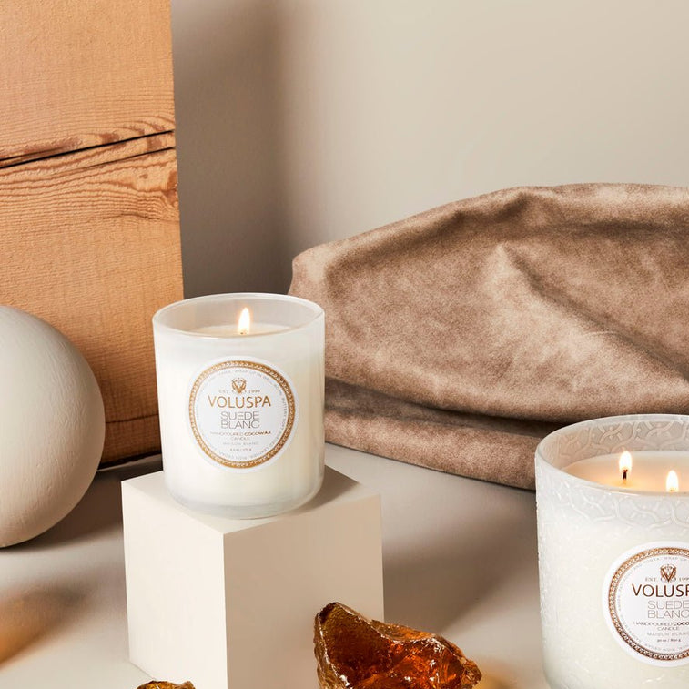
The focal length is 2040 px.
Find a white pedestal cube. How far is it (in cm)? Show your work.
Pixel: (244, 590)
Edge pixels: (128, 625), (380, 551)
Span in pixels = √((380 - 128)² + (625 - 551)²) = 263 px
Real span ≈ 13.1 cm
Distance = focal length × real span / span in pixels = 2040 × 13.1 / 263 = 101.6 cm
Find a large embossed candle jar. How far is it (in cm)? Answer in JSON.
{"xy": [662, 566], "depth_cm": 93.4}
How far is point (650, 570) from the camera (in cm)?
93.5
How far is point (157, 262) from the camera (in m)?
1.326
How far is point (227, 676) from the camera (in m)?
0.997
